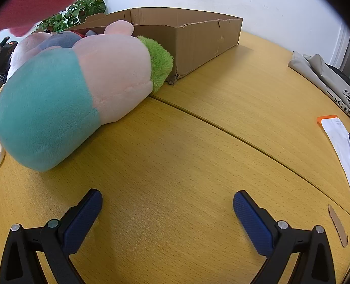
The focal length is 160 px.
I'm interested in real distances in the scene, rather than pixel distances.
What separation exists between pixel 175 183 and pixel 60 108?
0.104 m

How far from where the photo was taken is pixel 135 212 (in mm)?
104

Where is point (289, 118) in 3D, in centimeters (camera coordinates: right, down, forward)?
(16.7, -3.4, 17.8)

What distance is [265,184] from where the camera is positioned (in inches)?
4.74

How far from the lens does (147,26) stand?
149mm

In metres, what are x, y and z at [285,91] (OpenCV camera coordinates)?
(0.207, -0.093, 0.225)

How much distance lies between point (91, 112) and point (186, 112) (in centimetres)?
10.3

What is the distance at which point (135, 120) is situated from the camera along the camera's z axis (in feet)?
0.528

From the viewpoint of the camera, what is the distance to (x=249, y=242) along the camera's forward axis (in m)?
0.091

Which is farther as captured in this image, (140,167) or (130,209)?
(140,167)

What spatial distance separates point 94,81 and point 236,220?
152mm

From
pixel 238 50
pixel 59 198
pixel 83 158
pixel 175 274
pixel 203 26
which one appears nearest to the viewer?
pixel 175 274

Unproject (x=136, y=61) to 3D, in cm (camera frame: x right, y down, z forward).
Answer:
(-3.3, -7.0, 11.9)

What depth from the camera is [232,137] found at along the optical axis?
15.2 cm

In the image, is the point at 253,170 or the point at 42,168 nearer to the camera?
the point at 42,168

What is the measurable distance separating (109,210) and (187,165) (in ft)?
0.243

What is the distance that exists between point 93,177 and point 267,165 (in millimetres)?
162

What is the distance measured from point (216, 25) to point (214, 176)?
0.800ft

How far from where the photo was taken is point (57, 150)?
0.095 metres

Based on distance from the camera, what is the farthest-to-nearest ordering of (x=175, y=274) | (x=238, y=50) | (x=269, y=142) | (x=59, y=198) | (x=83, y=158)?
(x=238, y=50)
(x=269, y=142)
(x=83, y=158)
(x=59, y=198)
(x=175, y=274)

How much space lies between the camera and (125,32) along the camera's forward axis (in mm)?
132

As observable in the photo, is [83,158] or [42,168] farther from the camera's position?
[83,158]

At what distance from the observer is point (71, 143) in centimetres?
10.6
